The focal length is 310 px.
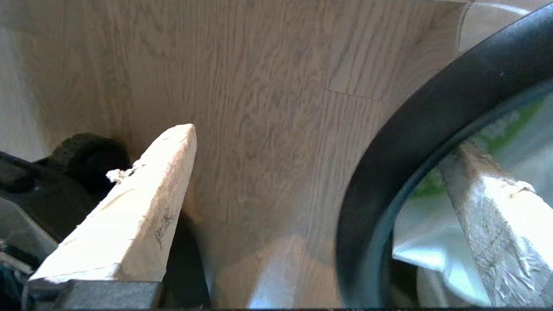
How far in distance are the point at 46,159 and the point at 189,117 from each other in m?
0.28

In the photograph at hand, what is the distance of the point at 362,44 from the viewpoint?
421 millimetres

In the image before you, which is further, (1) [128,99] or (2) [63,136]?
(2) [63,136]

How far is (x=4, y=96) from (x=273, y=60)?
795mm

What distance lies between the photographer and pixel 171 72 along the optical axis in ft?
1.89

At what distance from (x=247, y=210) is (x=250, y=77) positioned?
0.26m

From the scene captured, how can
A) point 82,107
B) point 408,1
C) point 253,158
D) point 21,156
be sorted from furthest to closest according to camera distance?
point 21,156 > point 82,107 > point 253,158 > point 408,1

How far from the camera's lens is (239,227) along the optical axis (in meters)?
0.65

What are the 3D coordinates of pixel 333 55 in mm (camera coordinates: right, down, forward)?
(83, -145, 444)

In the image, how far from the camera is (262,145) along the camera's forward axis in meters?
0.55

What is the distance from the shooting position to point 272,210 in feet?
1.94

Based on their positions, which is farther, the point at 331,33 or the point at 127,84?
the point at 127,84

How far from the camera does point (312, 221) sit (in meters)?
0.56

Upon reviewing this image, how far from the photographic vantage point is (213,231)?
2.250 feet

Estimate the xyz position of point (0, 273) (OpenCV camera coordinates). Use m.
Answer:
(-0.457, 0.195, 0.530)

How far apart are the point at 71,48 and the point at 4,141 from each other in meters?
0.48

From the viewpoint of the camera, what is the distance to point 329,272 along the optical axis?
1.910ft
